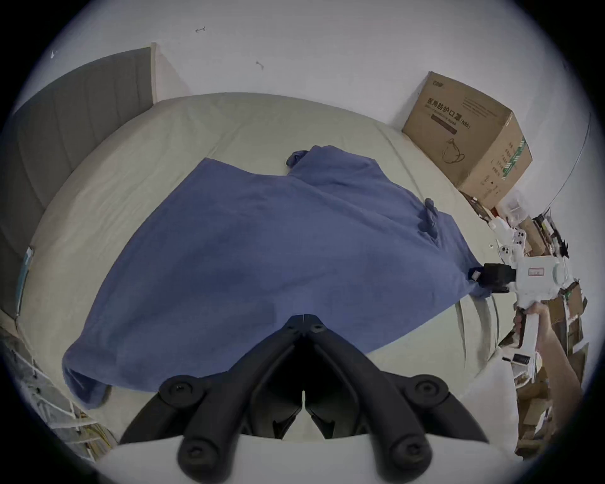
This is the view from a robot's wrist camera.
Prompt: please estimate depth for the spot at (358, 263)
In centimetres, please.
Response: Its depth is about 22.6 centimetres.

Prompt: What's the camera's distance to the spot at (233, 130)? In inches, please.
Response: That's 14.4 inches.

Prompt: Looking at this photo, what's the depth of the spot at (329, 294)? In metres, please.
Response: Its depth is about 0.193 metres.

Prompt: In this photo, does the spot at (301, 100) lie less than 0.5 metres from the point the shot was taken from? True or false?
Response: false

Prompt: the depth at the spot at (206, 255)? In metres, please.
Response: About 0.184 metres from the camera.

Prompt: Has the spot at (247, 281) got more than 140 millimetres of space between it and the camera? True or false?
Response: true

